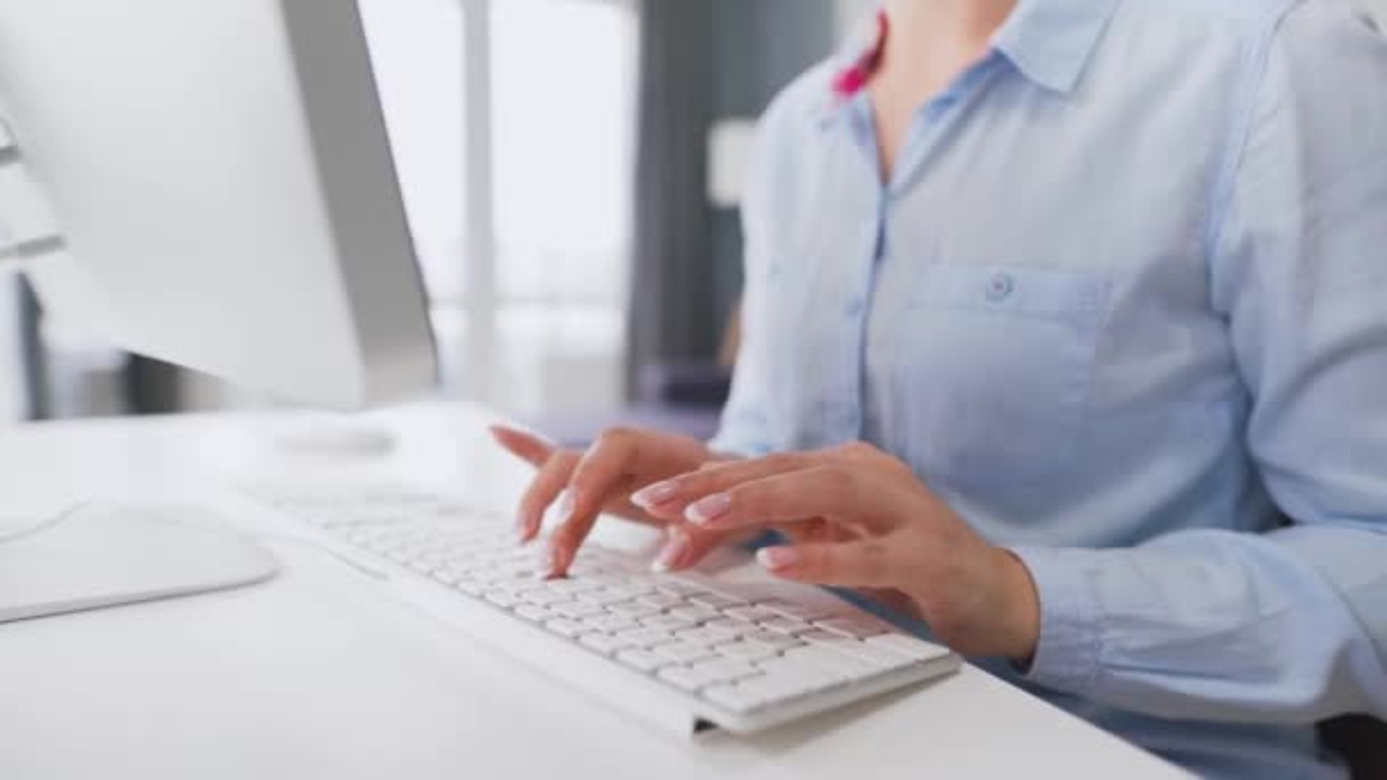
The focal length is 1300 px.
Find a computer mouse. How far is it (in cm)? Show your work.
Location: (336, 439)
Endpoints: (277, 439), (395, 441)
Apparent span = sqrt((395 - 277)**2 + (441 - 439)**2) = 118 px
Real span ~ 8.0 cm
Distance from the camera = focal length * real span / apparent span = 1300 * 8.0 / 118 = 88.1 cm
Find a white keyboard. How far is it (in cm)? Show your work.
Location: (626, 614)
Endpoints: (263, 498), (954, 669)
Apparent span = sqrt((954 - 263)**2 + (669 - 498)**2) = 712 px
Real span ~ 23.4 cm
Distance from the camera = focal length * real span / apparent span = 1300 * 23.4 / 712 = 42.7 cm
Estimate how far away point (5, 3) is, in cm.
49.6
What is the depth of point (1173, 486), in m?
0.585
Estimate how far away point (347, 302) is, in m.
0.407
